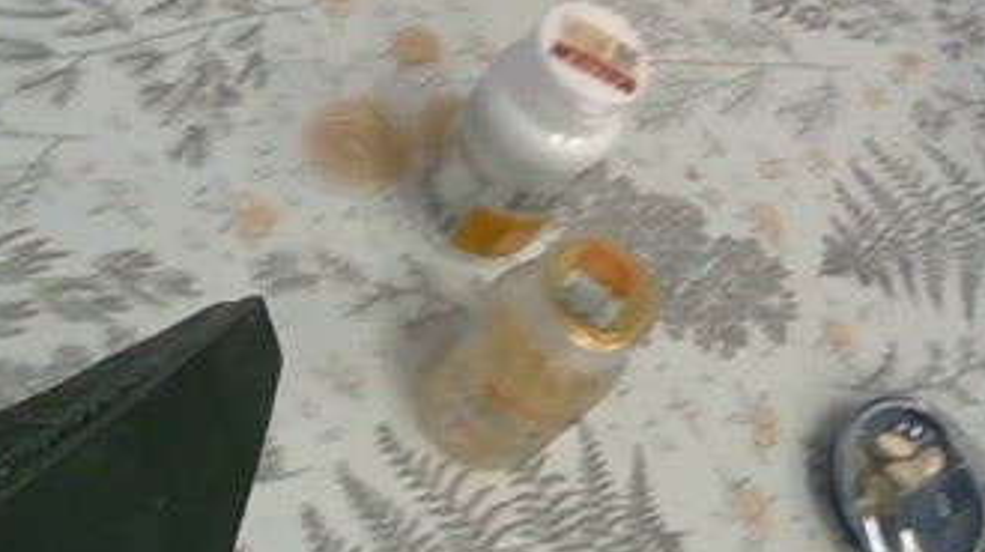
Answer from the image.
In reality, the bottle at (550, 105) is 4 centimeters wide.
The bottle at (550, 105) has a depth from the camera of 40 centimeters.
